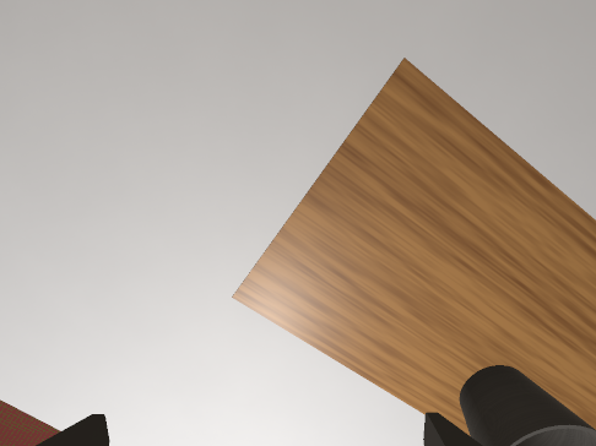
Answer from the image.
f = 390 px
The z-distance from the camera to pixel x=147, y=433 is 35.0 centimetres.
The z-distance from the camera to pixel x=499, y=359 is 32.9 centimetres.
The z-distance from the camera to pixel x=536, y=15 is 26.2 centimetres.
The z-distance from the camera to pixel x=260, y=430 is 35.0 centimetres.
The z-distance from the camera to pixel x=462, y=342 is 32.4 centimetres.
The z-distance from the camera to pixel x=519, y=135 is 28.2 centimetres.
